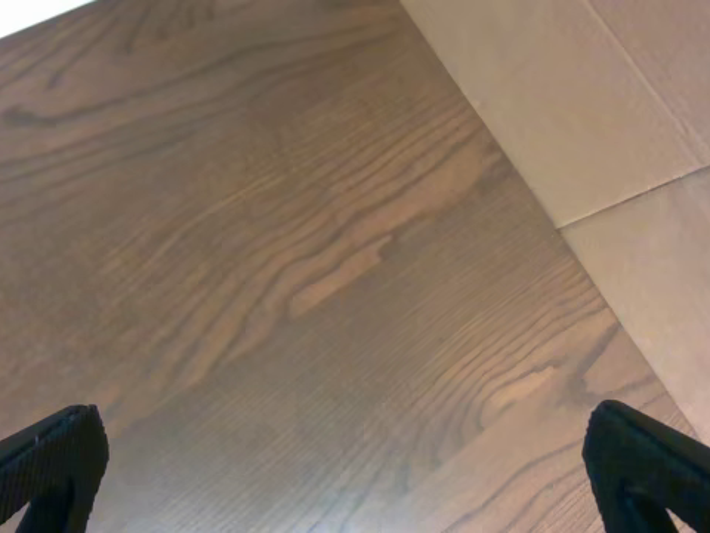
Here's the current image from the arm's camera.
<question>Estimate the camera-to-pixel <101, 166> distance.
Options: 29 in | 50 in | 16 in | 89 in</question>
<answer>16 in</answer>
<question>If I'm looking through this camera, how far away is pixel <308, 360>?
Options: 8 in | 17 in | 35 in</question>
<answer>17 in</answer>
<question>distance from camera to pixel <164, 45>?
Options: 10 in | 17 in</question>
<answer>17 in</answer>
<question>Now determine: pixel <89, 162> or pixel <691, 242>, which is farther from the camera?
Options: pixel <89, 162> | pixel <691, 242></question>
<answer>pixel <691, 242></answer>
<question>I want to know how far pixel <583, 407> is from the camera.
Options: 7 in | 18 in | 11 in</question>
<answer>18 in</answer>
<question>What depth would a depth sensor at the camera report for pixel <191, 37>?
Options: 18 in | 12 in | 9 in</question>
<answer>18 in</answer>
